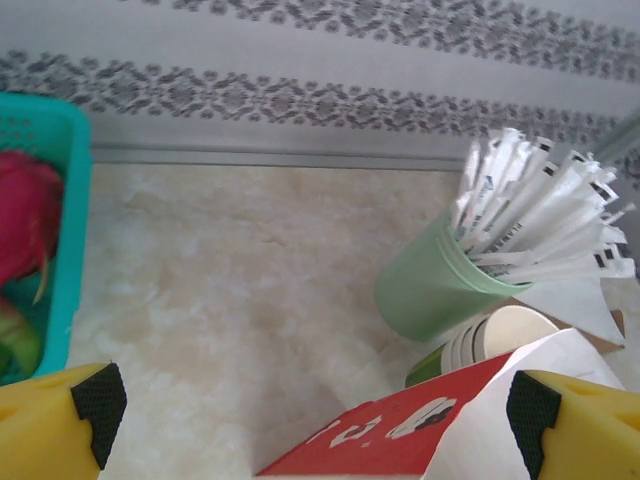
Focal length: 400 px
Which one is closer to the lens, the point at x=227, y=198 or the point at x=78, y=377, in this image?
point at x=78, y=377
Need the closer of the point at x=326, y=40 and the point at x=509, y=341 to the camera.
point at x=509, y=341
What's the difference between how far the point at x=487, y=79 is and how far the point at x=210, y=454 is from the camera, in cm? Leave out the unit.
19.6
